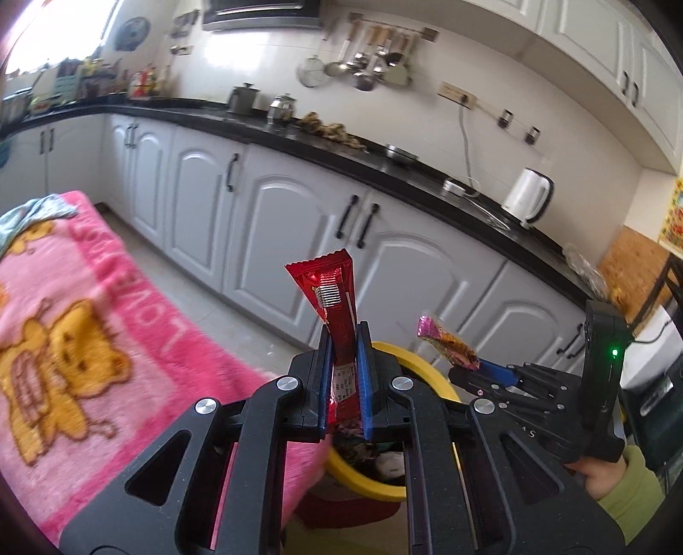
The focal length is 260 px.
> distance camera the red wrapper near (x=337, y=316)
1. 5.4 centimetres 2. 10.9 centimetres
2
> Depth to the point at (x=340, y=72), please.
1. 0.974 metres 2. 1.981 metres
1
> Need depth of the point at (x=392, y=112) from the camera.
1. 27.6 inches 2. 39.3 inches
2
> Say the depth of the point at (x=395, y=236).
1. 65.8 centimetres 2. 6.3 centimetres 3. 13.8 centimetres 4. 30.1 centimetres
1
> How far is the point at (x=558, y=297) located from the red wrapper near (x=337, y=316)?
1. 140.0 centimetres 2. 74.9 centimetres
2
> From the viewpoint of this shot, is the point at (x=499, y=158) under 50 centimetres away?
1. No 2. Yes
1
